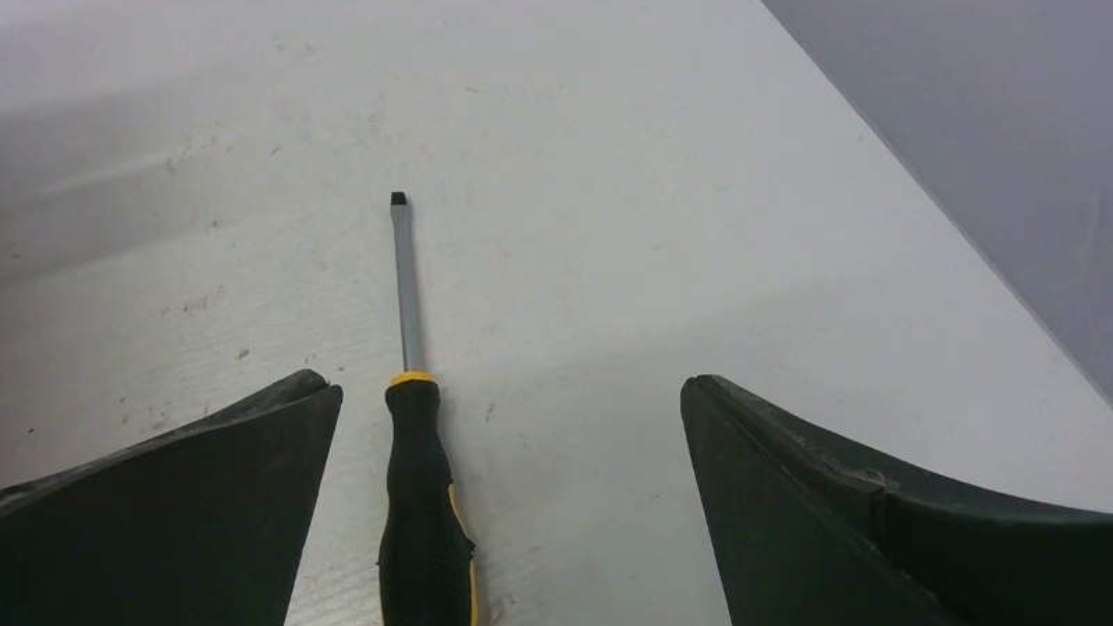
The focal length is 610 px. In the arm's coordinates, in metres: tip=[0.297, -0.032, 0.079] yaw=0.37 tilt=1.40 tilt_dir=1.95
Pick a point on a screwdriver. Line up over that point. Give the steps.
Screwdriver: at (426, 547)
Going straight down, the gripper lands at: (519, 475)
Offset right in the picture ≈ -0.027 m
Offset up in the picture ≈ -0.029 m
Picture right, in the arm's axes = (cos(yaw), sin(yaw)) = (cos(0.37), sin(0.37)) = (0.932, 0.362)
Picture up, in the arm's axes = (-sin(yaw), cos(yaw)) = (-0.362, 0.932)
Move = offset right * picture right + offset up * picture up = -0.027 * (0.932, 0.362) + (-0.029) * (-0.362, 0.932) = (-0.015, -0.037) m
New position = tip + move = (0.297, -0.032) + (-0.015, -0.037) = (0.282, -0.069) m
Length of the move = sqrt((-0.015)^2 + (-0.037)^2) = 0.040 m
Already lined up (within 0.02 m)? 0.040 >= 0.02, so no
